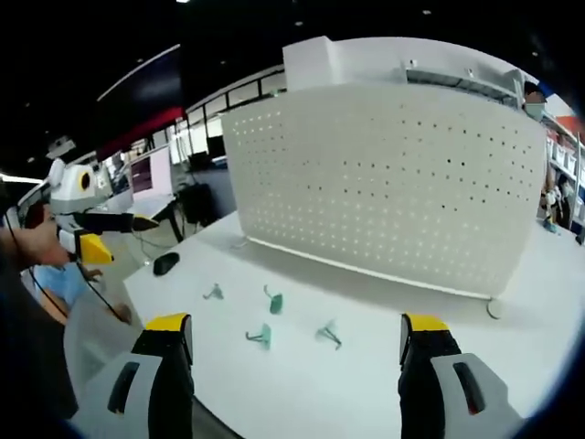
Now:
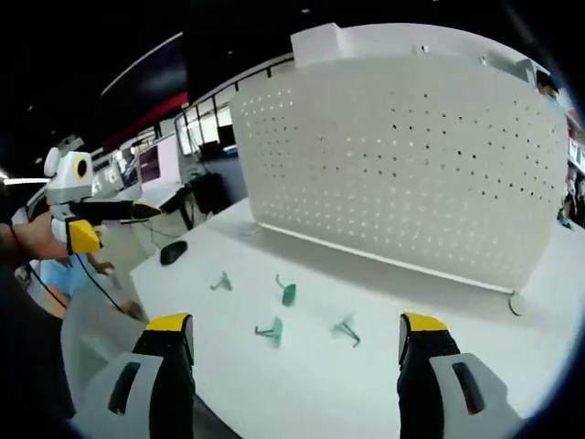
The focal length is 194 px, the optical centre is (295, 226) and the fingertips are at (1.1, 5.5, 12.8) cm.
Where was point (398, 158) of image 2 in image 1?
[380, 178]
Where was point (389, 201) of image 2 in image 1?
[368, 218]
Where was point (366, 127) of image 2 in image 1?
[351, 150]
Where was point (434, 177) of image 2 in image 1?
[410, 196]
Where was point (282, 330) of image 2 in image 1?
[270, 335]
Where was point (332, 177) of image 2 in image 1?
[317, 196]
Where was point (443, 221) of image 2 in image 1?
[418, 236]
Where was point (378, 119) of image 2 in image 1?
[363, 142]
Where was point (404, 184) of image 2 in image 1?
[382, 202]
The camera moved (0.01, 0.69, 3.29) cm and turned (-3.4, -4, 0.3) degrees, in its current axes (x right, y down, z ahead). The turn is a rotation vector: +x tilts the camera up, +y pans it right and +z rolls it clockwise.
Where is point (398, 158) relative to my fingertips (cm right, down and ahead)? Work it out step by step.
Match in image 1: (380, 178)
Lens distortion: too large to triangulate
Depth: about 25.2 cm
Right of the camera: about 15.7 cm
Down from the camera: about -10.4 cm
From the fingertips = (right, down, depth) - fingertips = (15.7, -10.4, 25.2) - (1.1, 5.5, 12.8) = (14.6, -15.9, 12.4) cm
Between the fingers? no
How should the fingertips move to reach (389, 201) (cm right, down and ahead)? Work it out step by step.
Match in image 1: (368, 218)
Lens distortion: small
Without the rotation = (368, 218) rotated by (3.4, 4, -0.3) degrees = (384, 206)
Shift in x = 384 - 389 = -5 px, too small to triangulate
Depth: about 29.7 cm
Right of the camera: about 15.8 cm
Down from the camera: about -4.2 cm
From the fingertips = (right, down, depth) - fingertips = (15.8, -4.2, 29.7) - (1.1, 5.5, 12.8) = (14.7, -9.7, 16.9) cm
Between the fingers? no
